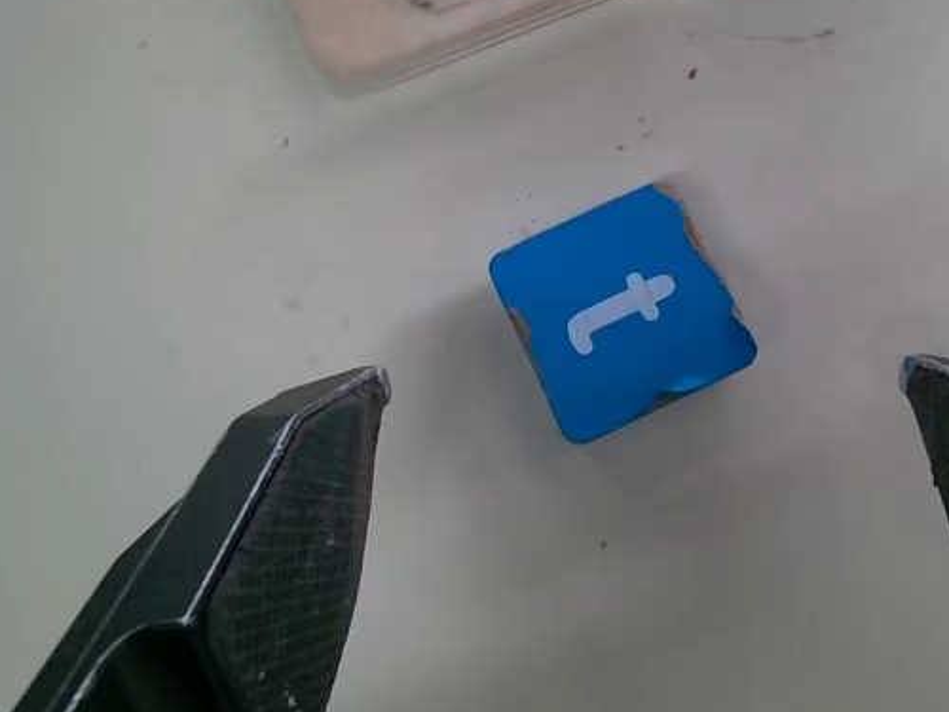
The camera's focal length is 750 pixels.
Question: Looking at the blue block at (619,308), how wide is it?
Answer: 2.9 cm

